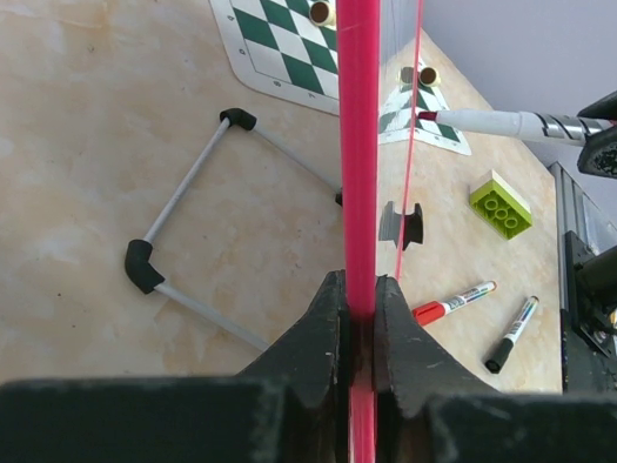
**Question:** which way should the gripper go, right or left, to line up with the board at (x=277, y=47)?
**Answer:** Left

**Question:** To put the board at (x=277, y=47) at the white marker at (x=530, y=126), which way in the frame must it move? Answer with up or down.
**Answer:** Down

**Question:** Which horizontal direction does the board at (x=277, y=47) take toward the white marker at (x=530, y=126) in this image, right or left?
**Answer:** Right

